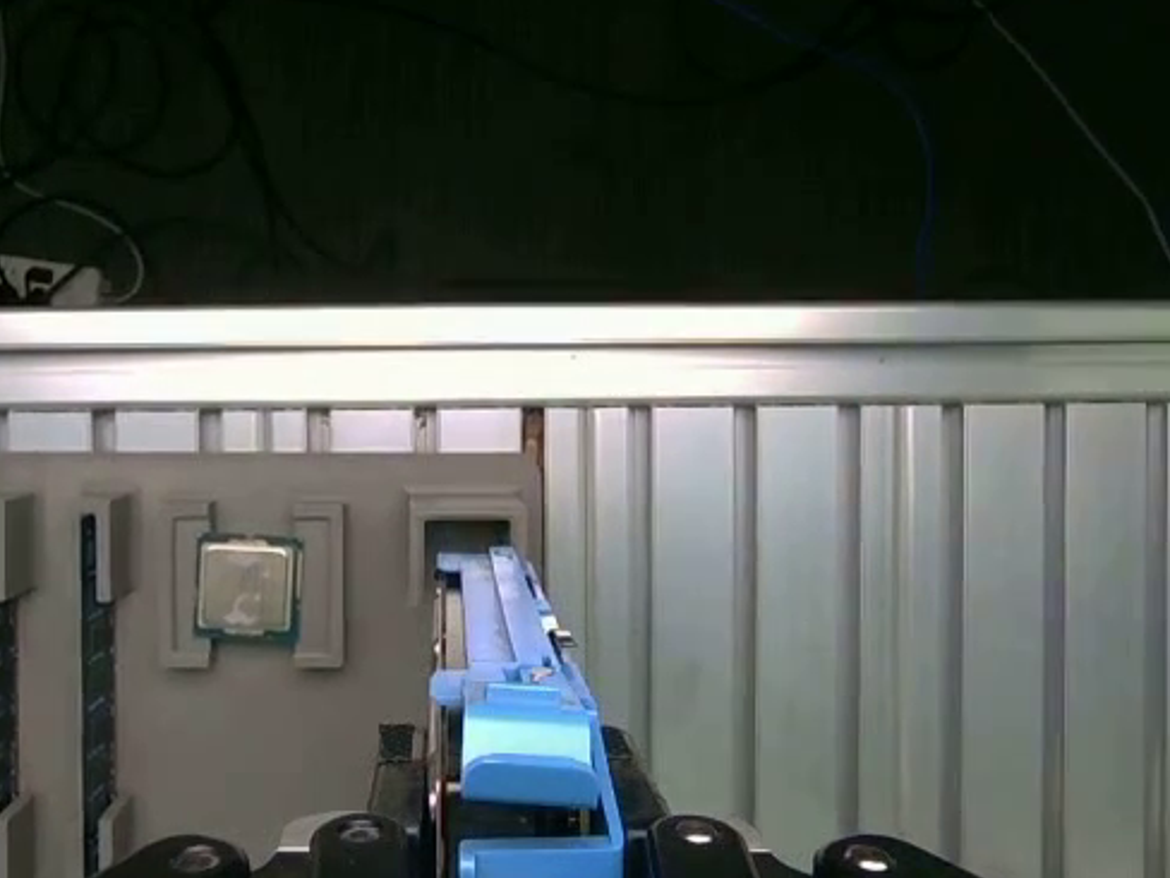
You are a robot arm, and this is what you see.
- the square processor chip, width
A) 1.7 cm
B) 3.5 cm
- B
